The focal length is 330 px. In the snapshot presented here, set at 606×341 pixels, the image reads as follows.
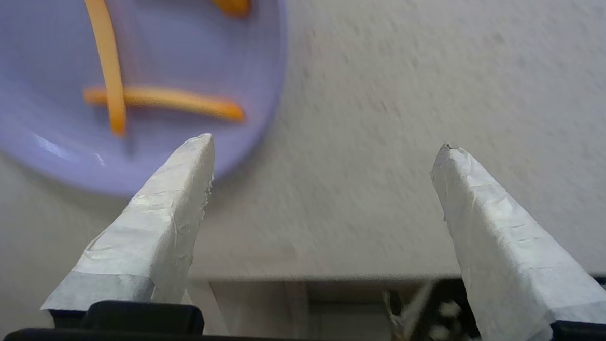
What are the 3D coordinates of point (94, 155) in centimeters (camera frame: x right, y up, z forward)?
(-13.6, 1.0, 21.3)

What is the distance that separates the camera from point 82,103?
0.203 metres

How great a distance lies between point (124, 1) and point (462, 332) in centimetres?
43.4

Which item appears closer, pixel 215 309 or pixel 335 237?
pixel 335 237

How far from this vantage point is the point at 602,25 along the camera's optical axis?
0.172m

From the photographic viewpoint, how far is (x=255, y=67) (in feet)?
0.600

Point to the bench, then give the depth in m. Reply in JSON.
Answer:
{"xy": [426, 86], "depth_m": 0.194}

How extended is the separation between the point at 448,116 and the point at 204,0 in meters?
0.153

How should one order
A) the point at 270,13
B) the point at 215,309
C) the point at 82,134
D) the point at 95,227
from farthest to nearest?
the point at 215,309 > the point at 95,227 > the point at 82,134 > the point at 270,13

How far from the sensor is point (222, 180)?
238 mm

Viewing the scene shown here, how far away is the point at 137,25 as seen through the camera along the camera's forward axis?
17.8 centimetres

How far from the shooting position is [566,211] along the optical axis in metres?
0.238

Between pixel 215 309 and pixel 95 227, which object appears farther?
pixel 215 309

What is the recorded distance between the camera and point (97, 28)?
17.2cm

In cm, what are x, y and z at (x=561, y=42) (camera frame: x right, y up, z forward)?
(13.5, 6.7, 17.8)

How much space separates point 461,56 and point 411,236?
0.443 ft

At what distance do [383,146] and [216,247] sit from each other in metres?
0.158

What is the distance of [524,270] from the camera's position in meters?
0.081
